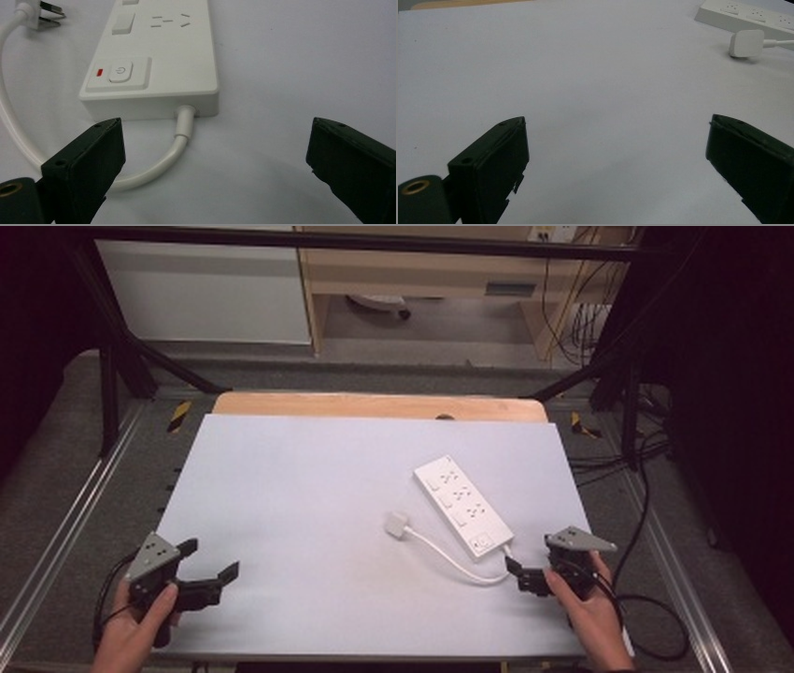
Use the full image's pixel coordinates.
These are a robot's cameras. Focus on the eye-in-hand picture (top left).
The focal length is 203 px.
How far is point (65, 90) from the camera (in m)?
0.16
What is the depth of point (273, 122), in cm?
13.4
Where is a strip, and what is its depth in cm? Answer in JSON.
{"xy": [154, 60], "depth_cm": 13.7}
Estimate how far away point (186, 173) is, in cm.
11.6
